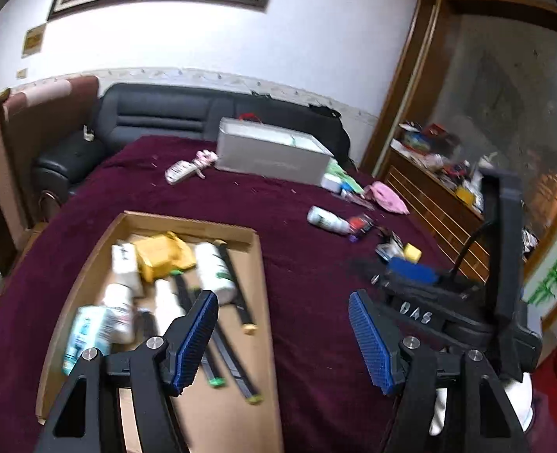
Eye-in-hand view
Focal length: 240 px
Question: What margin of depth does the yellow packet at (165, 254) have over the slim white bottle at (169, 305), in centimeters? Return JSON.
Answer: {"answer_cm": 5.5}

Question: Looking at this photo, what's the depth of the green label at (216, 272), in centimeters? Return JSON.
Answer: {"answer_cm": 26.2}

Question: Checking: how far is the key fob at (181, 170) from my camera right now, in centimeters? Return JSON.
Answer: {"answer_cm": 47.8}

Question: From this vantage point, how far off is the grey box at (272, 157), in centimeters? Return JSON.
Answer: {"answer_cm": 56.4}

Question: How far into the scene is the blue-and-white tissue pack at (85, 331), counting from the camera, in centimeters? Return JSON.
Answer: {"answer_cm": 14.1}

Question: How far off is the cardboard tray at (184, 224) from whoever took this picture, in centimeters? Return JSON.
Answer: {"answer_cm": 31.7}

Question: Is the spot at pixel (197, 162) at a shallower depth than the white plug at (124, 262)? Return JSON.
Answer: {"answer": false}

